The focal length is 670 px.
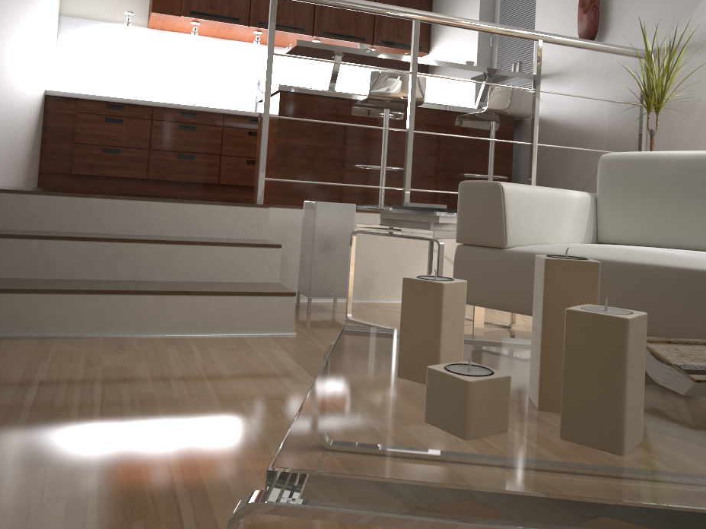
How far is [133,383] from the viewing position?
1.72 meters

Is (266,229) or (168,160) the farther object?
(168,160)

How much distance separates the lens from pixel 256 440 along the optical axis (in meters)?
1.39

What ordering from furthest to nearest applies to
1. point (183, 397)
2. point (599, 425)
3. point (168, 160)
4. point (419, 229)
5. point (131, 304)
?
1. point (168, 160)
2. point (419, 229)
3. point (131, 304)
4. point (183, 397)
5. point (599, 425)

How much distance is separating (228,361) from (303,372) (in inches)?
9.1

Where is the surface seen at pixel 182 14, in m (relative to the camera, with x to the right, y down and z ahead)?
(-1.51, -2.21, 5.66)

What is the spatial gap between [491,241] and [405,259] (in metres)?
1.35

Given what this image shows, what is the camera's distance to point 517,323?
2.99 m

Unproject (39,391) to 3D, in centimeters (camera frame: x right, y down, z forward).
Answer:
(-73, 29, 161)

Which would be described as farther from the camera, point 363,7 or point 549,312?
point 363,7

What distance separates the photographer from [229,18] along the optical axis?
5815mm

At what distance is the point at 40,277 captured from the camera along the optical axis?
92.8 inches

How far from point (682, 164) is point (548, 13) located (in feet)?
9.45

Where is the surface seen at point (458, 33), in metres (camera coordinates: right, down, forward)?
(0.99, -2.15, 5.98)

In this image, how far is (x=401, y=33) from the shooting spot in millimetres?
6388

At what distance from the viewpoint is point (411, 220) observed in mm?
2617

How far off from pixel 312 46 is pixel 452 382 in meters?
3.83

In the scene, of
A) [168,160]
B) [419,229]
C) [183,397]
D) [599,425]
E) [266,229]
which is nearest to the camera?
[599,425]

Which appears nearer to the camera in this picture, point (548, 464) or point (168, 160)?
point (548, 464)

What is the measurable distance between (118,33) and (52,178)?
5.26 feet

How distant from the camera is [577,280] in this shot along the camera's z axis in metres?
0.81

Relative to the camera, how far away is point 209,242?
255 centimetres

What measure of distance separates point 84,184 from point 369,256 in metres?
3.33
